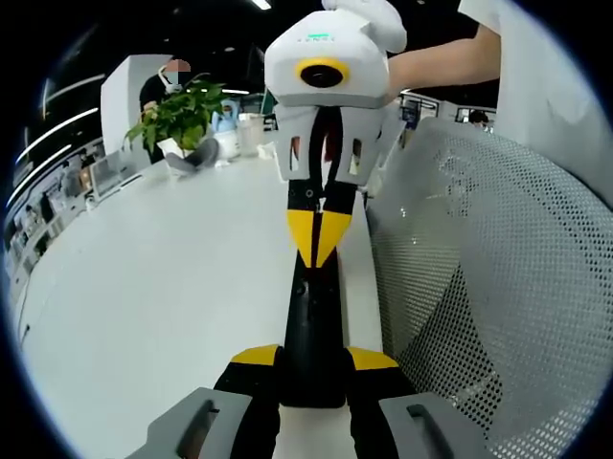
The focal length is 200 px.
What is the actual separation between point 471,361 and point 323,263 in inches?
5.29

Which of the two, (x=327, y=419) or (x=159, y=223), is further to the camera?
(x=159, y=223)

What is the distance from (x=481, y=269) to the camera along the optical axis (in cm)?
10.6

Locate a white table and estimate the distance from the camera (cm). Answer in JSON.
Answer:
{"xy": [163, 287], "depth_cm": 16.4}

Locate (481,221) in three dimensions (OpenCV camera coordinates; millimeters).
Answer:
(121, -21, 114)

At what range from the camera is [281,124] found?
0.130 m

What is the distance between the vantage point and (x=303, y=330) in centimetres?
12.6

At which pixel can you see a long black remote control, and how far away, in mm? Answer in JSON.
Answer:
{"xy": [311, 336], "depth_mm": 122}

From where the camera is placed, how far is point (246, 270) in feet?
0.617

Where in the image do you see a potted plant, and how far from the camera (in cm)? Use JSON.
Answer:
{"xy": [182, 115], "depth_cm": 39.2}

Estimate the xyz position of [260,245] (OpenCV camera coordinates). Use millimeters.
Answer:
(-64, -5, 218)

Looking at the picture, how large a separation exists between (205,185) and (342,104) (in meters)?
0.390

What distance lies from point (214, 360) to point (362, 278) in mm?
141

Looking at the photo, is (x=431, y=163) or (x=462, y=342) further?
(x=431, y=163)

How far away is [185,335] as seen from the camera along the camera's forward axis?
0.127m

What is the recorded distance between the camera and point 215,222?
0.259 m

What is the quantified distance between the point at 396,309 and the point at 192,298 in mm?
188

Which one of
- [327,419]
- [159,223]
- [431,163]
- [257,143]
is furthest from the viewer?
[257,143]

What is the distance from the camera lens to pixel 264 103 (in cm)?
137.3

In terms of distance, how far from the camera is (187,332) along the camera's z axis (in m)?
0.130
